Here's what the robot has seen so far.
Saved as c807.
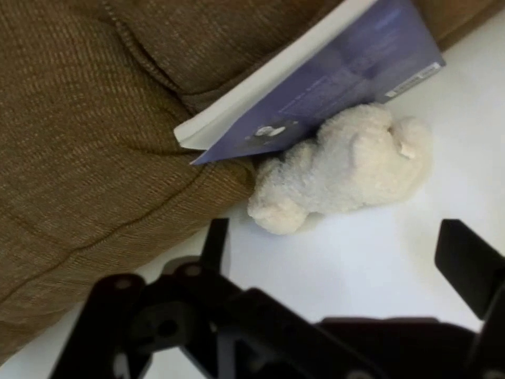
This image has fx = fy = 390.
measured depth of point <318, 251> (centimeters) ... 40
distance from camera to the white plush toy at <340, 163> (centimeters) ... 31
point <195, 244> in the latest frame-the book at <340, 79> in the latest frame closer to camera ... book at <340, 79> in the latest frame
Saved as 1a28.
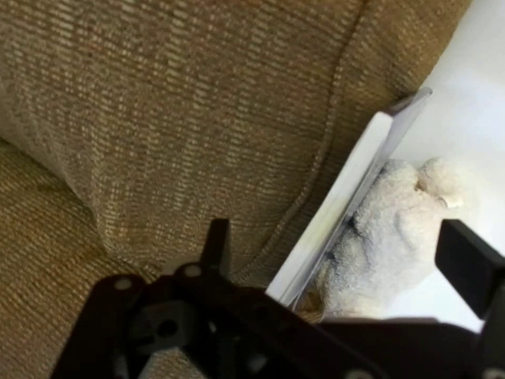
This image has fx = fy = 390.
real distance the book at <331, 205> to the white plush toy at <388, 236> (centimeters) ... 13
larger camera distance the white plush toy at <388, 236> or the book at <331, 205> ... white plush toy
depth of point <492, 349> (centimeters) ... 7
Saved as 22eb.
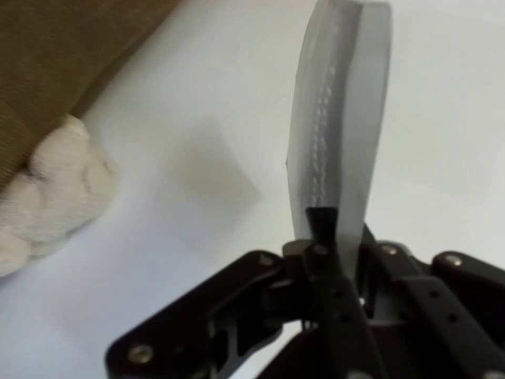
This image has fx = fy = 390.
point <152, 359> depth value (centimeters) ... 8
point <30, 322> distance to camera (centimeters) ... 42
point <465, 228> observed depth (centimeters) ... 40
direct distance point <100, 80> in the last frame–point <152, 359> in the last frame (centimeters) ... 43
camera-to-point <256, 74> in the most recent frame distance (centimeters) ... 47
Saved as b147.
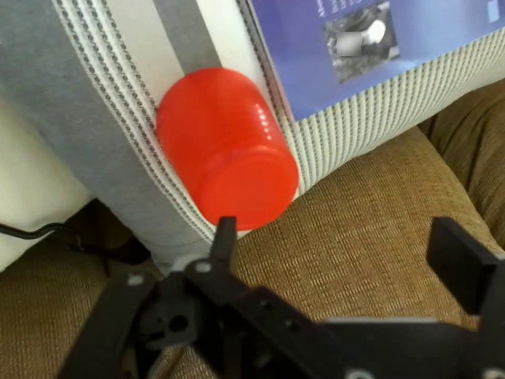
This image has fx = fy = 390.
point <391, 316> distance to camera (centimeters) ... 41
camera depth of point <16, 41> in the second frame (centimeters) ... 18
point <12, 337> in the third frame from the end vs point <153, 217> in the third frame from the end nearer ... point <153, 217> in the third frame from the end
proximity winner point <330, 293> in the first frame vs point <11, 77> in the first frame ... point <11, 77> in the first frame
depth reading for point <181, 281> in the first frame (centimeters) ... 11
